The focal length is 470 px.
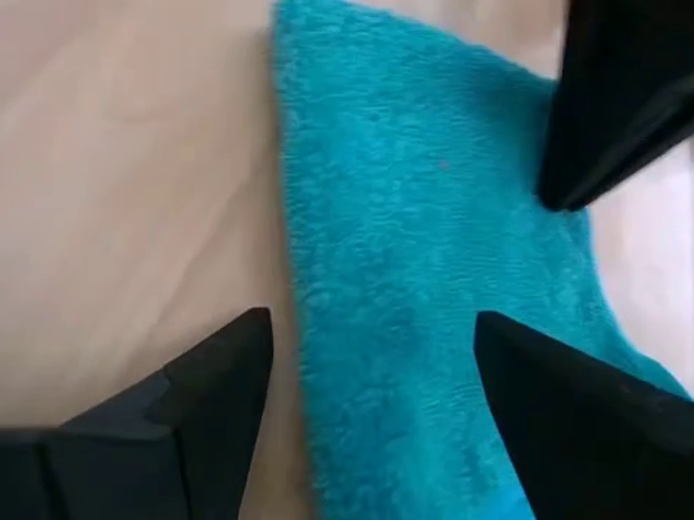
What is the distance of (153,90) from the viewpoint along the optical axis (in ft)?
0.315

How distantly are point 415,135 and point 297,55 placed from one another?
43 millimetres

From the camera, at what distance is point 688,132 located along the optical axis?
15.9 centimetres

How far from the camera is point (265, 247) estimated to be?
10.7 cm

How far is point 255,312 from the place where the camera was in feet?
0.335

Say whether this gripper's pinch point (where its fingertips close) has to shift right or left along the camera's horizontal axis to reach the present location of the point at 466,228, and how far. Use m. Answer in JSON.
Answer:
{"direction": "right", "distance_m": 0.033}

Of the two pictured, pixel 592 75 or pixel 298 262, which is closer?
pixel 298 262

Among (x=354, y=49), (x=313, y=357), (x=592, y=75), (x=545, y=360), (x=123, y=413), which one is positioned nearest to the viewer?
(x=123, y=413)

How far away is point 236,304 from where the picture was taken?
0.328ft

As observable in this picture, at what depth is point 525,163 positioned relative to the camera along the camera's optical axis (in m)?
0.175

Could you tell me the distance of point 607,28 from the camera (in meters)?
0.148

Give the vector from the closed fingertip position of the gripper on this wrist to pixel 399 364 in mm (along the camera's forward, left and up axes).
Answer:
(14, -10, -9)

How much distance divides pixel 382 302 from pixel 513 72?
0.354ft

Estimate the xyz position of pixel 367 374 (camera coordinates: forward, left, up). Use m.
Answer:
(0.117, -0.005, -0.028)

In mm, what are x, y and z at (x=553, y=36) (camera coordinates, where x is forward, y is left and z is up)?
(239, -102, 111)

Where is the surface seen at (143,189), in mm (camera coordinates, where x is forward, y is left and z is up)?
(91, 41, 14)

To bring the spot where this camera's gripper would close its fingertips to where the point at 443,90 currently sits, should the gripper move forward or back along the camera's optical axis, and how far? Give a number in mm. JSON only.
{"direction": "forward", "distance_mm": 44}

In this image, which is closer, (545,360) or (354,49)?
(545,360)

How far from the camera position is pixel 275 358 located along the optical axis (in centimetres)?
10.4

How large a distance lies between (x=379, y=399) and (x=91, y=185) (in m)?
0.081

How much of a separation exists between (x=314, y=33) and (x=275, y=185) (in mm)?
45

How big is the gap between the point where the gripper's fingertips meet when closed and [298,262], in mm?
24

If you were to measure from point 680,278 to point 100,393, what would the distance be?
325 millimetres

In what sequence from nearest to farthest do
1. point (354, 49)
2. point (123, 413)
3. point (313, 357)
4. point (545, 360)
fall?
point (123, 413)
point (545, 360)
point (313, 357)
point (354, 49)

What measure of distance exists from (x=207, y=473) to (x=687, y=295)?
1.052 feet

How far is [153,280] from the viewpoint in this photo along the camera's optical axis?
89mm

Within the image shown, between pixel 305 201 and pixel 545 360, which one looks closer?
pixel 545 360
